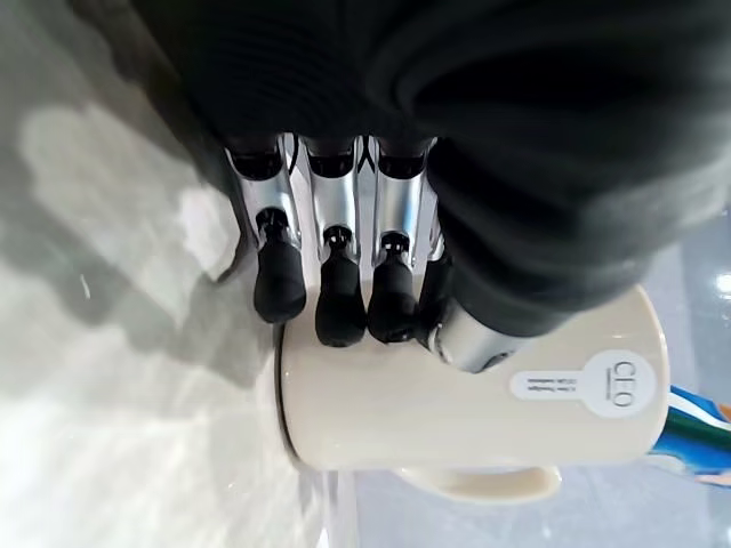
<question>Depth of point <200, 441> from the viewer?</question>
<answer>3.8 inches</answer>
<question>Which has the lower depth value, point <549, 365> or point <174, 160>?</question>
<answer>Point <174, 160></answer>
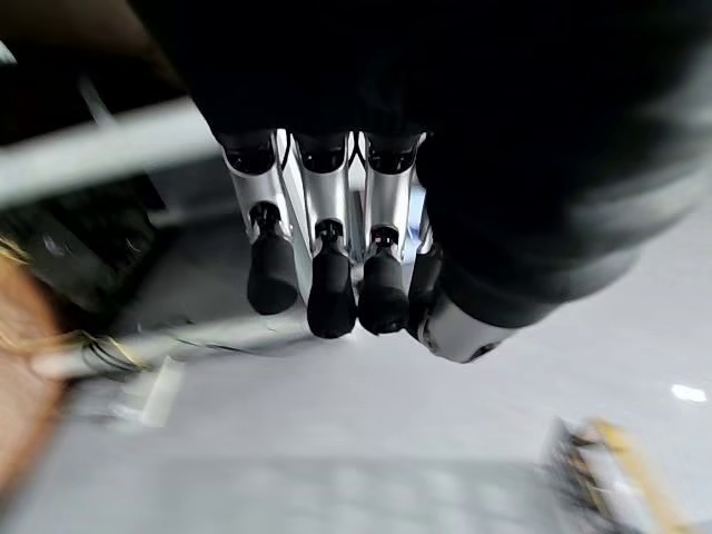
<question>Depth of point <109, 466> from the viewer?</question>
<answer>23.5 inches</answer>
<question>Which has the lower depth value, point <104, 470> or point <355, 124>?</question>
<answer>Point <355, 124></answer>
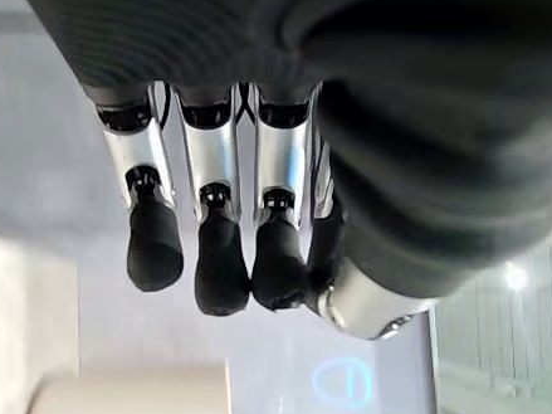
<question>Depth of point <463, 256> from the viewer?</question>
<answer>2.6 inches</answer>
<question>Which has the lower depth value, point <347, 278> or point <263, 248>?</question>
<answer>Point <347, 278></answer>
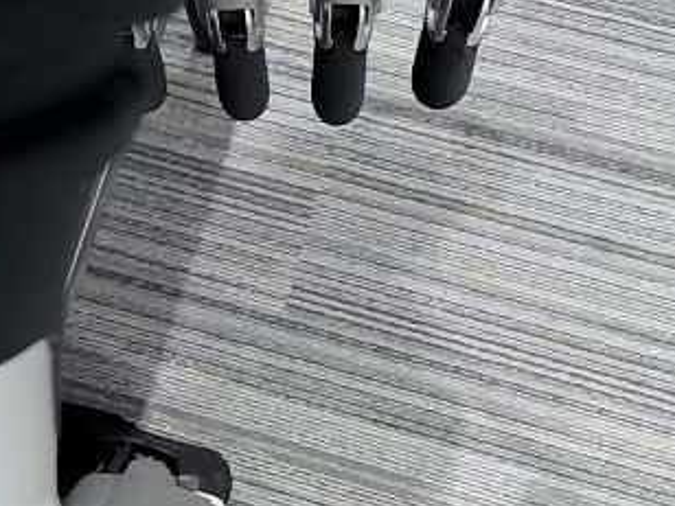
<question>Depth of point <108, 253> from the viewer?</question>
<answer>22.1 inches</answer>
